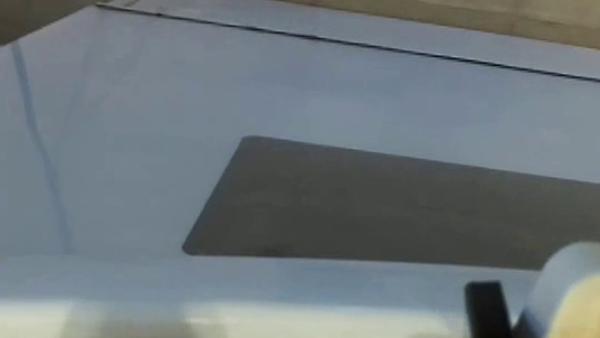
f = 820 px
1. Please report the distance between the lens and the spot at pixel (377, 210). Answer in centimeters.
The camera is separated from the spot at pixel (377, 210) by 36.8 cm.
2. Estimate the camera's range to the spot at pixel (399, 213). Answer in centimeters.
The distance between the lens and the spot at pixel (399, 213) is 36.8 cm.
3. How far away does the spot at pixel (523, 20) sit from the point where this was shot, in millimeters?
Measured from the camera, the spot at pixel (523, 20) is 925 mm away.
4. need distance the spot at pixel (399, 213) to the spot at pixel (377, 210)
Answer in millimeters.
The spot at pixel (399, 213) and the spot at pixel (377, 210) sit about 10 mm from each other.
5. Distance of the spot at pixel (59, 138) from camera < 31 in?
yep
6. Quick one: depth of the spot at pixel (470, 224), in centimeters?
Relative to the camera, the spot at pixel (470, 224) sits at a depth of 36.4 cm.
